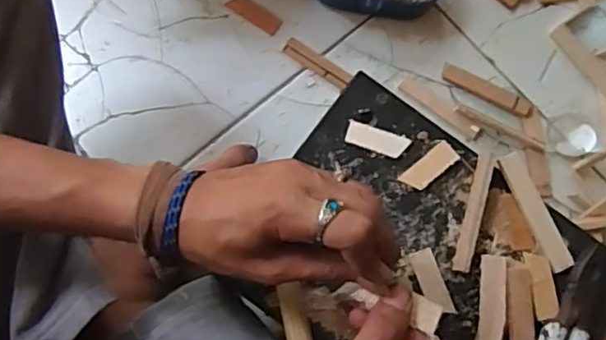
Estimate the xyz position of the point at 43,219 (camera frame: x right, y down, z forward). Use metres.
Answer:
(-0.152, 0.028, 0.350)

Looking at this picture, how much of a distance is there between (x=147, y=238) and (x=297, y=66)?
0.327 metres

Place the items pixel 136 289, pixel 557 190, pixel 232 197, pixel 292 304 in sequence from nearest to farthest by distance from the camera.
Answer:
pixel 232 197 < pixel 292 304 < pixel 136 289 < pixel 557 190

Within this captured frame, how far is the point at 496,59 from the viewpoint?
0.642 metres

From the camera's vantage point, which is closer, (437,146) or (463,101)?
(437,146)

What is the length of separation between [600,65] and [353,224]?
47.0 centimetres

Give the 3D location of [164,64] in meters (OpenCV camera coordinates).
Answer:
(-0.149, -0.115, 0.624)

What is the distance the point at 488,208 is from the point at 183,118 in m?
0.321

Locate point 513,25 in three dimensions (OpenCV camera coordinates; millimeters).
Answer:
(239, -166, 649)

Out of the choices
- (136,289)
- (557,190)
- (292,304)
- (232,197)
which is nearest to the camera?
(232,197)

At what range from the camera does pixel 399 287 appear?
1.167 ft

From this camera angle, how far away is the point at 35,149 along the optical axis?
36.2 centimetres

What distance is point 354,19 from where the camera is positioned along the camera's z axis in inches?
25.23

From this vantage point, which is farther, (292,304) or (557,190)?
(557,190)

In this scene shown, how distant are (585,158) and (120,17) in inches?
20.11

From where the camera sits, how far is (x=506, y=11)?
65.2 cm

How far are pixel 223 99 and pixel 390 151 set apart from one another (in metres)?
0.218

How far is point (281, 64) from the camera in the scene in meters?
0.628

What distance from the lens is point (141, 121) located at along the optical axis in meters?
0.614

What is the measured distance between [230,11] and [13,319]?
373 millimetres

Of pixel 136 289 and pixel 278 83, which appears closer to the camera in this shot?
pixel 136 289

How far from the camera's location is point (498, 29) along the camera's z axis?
64.8cm

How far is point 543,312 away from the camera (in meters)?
0.461
